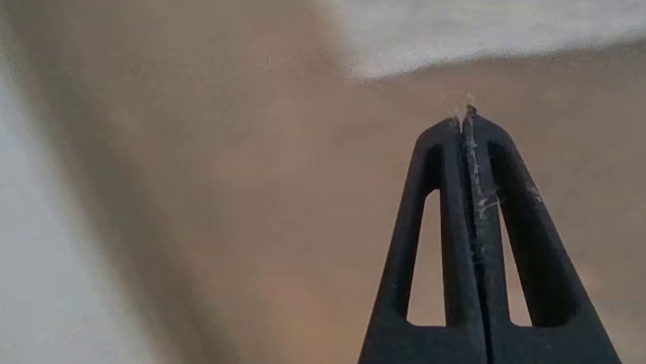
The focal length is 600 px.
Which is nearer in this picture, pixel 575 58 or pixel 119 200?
pixel 575 58

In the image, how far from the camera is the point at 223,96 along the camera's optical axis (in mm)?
479

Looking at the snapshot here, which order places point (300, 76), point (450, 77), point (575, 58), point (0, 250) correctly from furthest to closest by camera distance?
point (0, 250)
point (300, 76)
point (450, 77)
point (575, 58)

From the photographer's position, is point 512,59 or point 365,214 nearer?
point 512,59

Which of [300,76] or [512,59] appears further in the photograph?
[300,76]

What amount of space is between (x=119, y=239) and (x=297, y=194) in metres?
0.29

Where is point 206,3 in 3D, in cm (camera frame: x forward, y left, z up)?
(43.6, 8.1, 12.6)

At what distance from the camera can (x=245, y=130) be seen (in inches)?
18.88

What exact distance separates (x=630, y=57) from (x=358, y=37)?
0.15 metres

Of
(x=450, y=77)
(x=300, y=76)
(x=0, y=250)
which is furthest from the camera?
(x=0, y=250)

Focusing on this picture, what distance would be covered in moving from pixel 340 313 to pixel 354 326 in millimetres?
16

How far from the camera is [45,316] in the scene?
0.65 m

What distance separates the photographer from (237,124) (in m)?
0.48

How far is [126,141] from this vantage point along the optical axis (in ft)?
2.14

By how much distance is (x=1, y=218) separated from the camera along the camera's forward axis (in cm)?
62.4

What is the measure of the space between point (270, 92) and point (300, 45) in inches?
2.31

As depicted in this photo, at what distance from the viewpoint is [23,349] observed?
2.095 ft

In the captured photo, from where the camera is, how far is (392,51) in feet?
1.05

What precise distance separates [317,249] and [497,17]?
0.884ft

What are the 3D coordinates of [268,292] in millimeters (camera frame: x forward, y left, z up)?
(582, 49, -105)

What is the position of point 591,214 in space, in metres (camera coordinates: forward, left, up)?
(0.276, -0.130, -0.016)

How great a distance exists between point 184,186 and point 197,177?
0.112ft

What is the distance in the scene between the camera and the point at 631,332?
289mm
